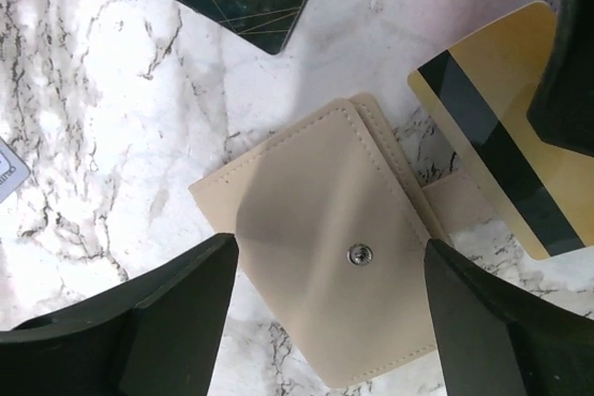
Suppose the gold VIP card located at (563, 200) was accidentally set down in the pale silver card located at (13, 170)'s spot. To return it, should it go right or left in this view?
Right.
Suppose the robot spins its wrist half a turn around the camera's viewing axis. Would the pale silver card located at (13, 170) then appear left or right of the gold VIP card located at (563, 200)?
Right.
